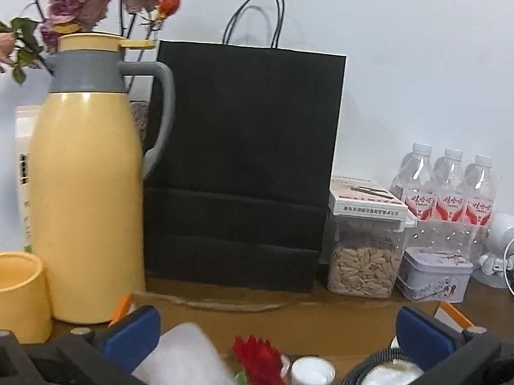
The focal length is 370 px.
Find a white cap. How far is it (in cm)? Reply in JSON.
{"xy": [312, 372], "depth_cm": 32.0}
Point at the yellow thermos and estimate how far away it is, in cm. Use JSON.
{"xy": [88, 203], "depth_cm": 33.9}
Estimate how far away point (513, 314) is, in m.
0.500
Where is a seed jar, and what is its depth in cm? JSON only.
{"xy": [363, 256], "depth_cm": 50.4}
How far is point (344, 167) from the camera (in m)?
0.604
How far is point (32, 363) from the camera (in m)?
0.070
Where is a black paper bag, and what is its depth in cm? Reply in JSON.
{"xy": [242, 169], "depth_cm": 48.6}
